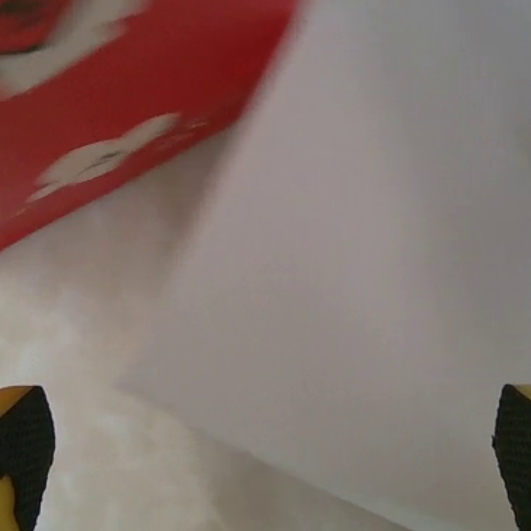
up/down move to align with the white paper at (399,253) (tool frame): 3.5 centimetres down.
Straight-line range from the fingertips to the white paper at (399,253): 12.4 centimetres.
